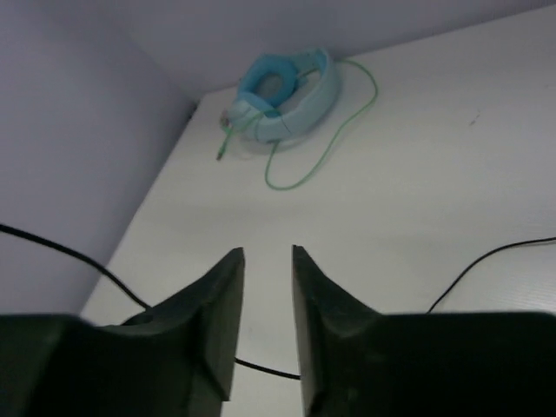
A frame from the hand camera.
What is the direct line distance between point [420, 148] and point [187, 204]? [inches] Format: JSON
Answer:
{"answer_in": 17.2}
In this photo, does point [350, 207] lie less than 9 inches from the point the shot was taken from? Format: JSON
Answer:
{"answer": false}
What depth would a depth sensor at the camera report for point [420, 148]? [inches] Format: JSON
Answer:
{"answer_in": 17.1}
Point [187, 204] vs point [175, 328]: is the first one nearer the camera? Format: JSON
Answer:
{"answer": false}
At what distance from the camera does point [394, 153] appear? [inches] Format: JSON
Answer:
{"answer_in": 17.9}
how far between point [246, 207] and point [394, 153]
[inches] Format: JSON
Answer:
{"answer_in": 9.7}
